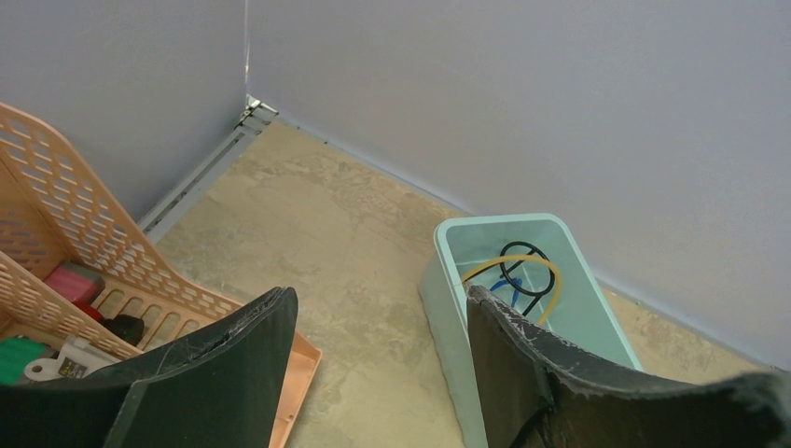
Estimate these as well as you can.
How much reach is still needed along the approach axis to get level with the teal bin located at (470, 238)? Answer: about 27.7 centimeters
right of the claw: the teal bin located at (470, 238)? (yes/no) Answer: yes
